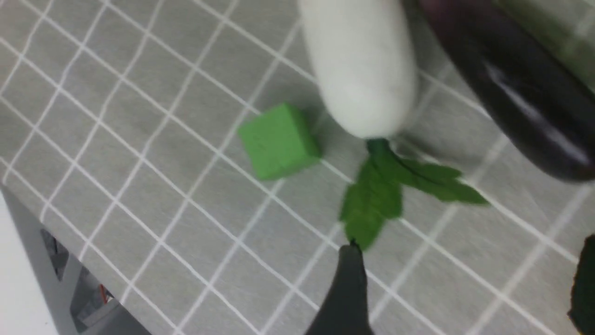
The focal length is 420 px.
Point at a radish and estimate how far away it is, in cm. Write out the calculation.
Pixel: (356, 30)
Endpoints: (315, 73), (413, 55)
Apparent size = √((413 − 315)² + (73 − 55)²) = 100 px
Real size ≈ 5.4 cm
Depth = focal length × real size ÷ apparent size = 420 × 5.4 ÷ 100 = 22.7 cm
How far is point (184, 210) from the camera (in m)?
0.304
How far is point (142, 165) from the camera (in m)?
0.316
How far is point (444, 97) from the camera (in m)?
0.254
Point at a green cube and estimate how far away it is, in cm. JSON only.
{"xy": [280, 144], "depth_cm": 24.7}
